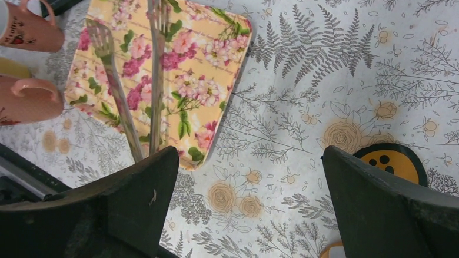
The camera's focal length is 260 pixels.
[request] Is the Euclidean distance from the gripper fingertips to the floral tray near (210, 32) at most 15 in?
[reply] Yes
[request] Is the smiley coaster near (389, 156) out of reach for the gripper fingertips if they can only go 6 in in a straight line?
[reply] Yes
